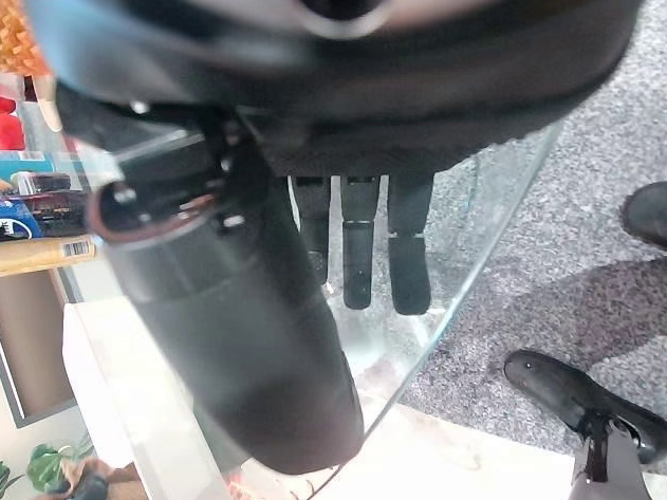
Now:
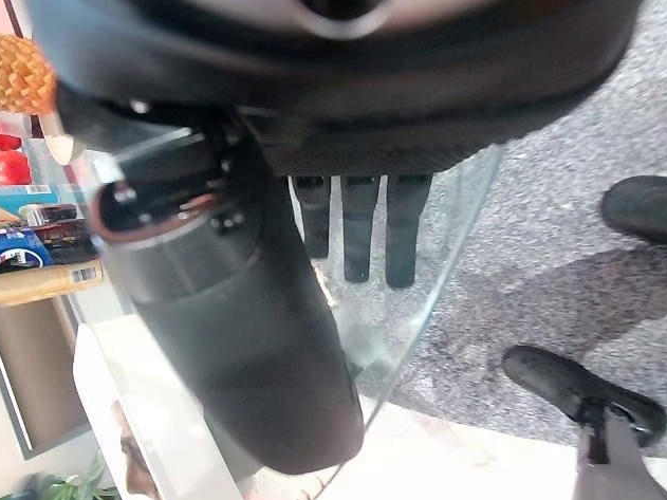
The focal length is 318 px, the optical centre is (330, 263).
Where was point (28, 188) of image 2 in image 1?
[20, 154]
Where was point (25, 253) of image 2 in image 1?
[13, 223]
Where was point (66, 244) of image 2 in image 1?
[57, 216]
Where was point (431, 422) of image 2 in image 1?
[425, 420]
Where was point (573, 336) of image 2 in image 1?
[581, 345]
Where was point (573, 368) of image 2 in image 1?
[578, 377]
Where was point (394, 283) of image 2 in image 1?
moved
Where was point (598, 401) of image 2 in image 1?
[602, 413]
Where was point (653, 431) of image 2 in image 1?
[657, 449]
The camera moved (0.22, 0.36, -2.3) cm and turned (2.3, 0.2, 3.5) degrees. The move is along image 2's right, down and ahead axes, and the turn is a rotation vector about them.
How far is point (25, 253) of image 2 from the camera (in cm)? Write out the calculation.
In image 1: (13, 223)
Lens distortion: small
Without the rotation = (13, 223) rotated by (-2.3, -0.2, -3.5) degrees = (10, 255)
Disparity in x = 10 - 25 = -15 px
Pixels from centre = 10 - 330 = -320 px
Depth = (focal length * move right - pixels from centre * move ahead) / disparity = (318 * 0.22 - (-320) * (-2.3)) / (-15) = (69.96 - 736) / (-15) = -666.04 / (-15) = 44.4 cm
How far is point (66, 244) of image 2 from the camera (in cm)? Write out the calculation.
In image 1: (57, 216)
Lens distortion: small
Without the rotation = (57, 216) rotated by (-2.3, -0.2, -3.5) degrees = (54, 246)
Disparity in x = 54 - 66 = -12 px
Pixels from centre = 54 - 330 = -276 px
Depth = (focal length * move right - pixels from centre * move ahead) / disparity = (318 * 0.22 - (-276) * (-2.3)) / (-12) = (69.96 - 634.8) / (-12) = -564.84 / (-12) = 47.1 cm
